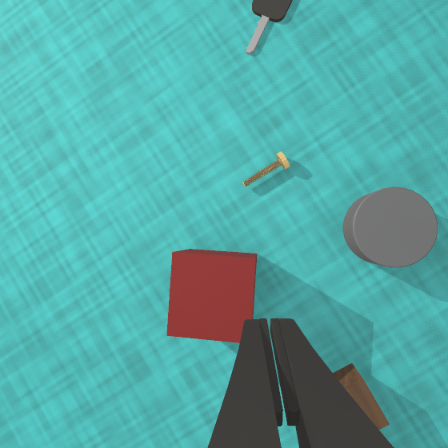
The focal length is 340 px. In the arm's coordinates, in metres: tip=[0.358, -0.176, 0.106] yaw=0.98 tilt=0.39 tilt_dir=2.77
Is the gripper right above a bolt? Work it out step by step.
Bolt: pixel (269, 169)
Spot straight below the gripper: (265, 272)
Error right in the picture ≈ 0.005 m
Error up in the picture ≈ 0.071 m
Picture right, in the arm's axes = (cos(yaw), sin(yaw)) = (cos(0.98), sin(0.98)) = (0.557, 0.830)
Picture up, in the arm's axes = (-sin(yaw), cos(yaw)) = (-0.830, 0.557)
Move = error right × picture right + error up × picture up = 0.005 × (0.557, 0.830) + 0.071 × (-0.830, 0.557) = (-0.056, 0.044) m
Target = tip + move = (0.358, -0.176) + (-0.056, 0.044) = (0.302, -0.132) m
Length of the move = √((-0.056)² + 0.044²) = 0.071 m
Lined up (within 0.02 m)? 0.071 ≥ 0.02, so no
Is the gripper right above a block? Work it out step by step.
Block: pixel (210, 294)
Spot straight below the gripper: (265, 272)
Error right in the picture ≈ -0.031 m
Error up in the picture ≈ -0.006 m
Picture right, in the arm's axes = (cos(yaw), sin(yaw)) = (cos(0.98), sin(0.98)) = (0.557, 0.830)
Picture up, in the arm's axes = (-sin(yaw), cos(yaw)) = (-0.830, 0.557)
Move = error right × picture right + error up × picture up = -0.031 × (0.557, 0.830) + (-0.006) × (-0.830, 0.557) = (-0.012, -0.029) m
Target = tip + move = (0.358, -0.176) + (-0.012, -0.029) = (0.346, -0.205) m
Length of the move = √((-0.012)² + (-0.029)²) = 0.031 m
Lined up (within 0.02 m)? 0.031 ≥ 0.02, so no
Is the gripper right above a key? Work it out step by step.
Key: pixel (266, 14)
Spot straight below the gripper: (265, 272)
Error right in the picture ≈ 0.008 m
Error up in the picture ≈ 0.181 m
Picture right, in the arm's axes = (cos(yaw), sin(yaw)) = (cos(0.98), sin(0.98)) = (0.557, 0.830)
Picture up, in the arm's axes = (-sin(yaw), cos(yaw)) = (-0.830, 0.557)
Move = error right × picture right + error up × picture up = 0.008 × (0.557, 0.830) + 0.181 × (-0.830, 0.557) = (-0.146, 0.107) m
Target = tip + move = (0.358, -0.176) + (-0.146, 0.107) = (0.212, -0.069) m
Length of the move = √((-0.146)² + 0.107²) = 0.181 m
Lined up (within 0.02 m)? 0.181 ≥ 0.02, so no
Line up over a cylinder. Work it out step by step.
Cylinder: pixel (390, 227)
Spot straight below the gripper: (265, 272)
Error right in the picture ≈ 0.075 m
Error up in the picture ≈ 0.028 m
Picture right, in the arm's axes = (cos(yaw), sin(yaw)) = (cos(0.98), sin(0.98)) = (0.557, 0.830)
Picture up, in the arm's axes = (-sin(yaw), cos(yaw)) = (-0.830, 0.557)
Move = error right × picture right + error up × picture up = 0.075 × (0.557, 0.830) + 0.028 × (-0.830, 0.557) = (0.019, 0.078) m
Target = tip + move = (0.358, -0.176) + (0.019, 0.078) = (0.377, -0.098) m
Length of the move = √(0.019² + 0.078²) = 0.080 m
Lined up already (within 0.02 m)? 0.080 ≥ 0.02, so no
